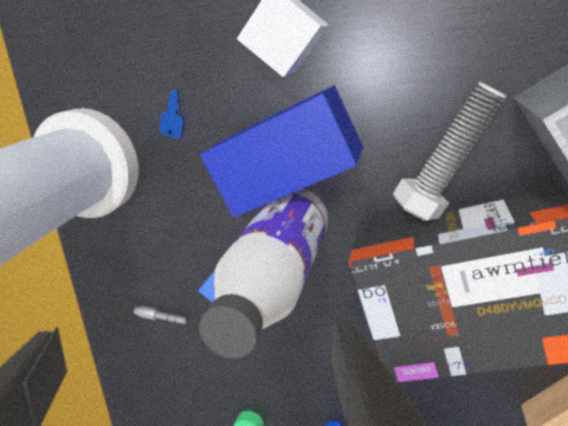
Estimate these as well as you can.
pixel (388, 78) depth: 0.349m.
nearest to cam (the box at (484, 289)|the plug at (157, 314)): The box.
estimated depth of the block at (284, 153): 0.330m.
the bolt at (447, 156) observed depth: 0.334m.
